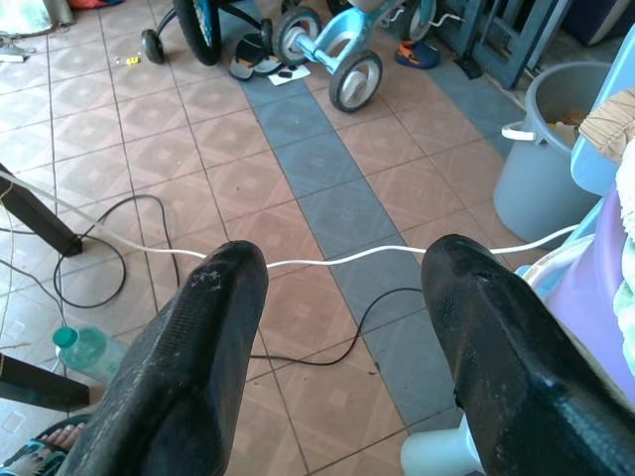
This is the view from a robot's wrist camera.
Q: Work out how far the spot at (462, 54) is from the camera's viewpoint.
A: 1258 mm
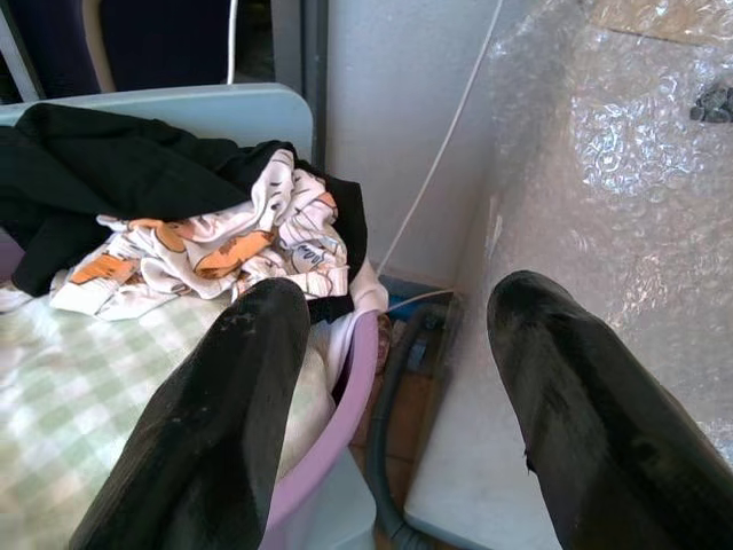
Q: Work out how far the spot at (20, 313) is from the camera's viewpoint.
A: 330 mm
